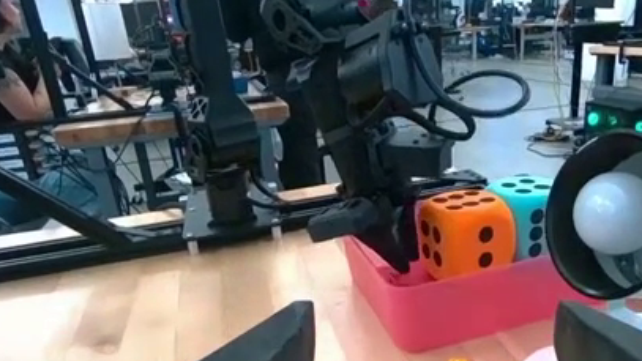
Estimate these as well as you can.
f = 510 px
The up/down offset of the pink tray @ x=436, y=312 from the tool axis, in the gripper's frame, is 15 centimetres down.
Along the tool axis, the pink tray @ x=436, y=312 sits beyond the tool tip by 27 centimetres.
